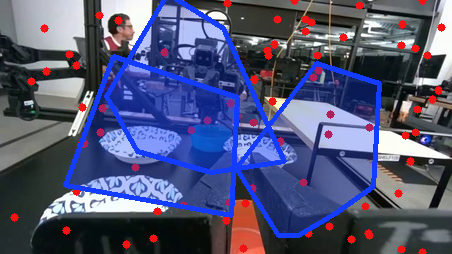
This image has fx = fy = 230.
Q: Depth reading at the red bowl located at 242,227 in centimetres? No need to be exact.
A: Around 34 centimetres
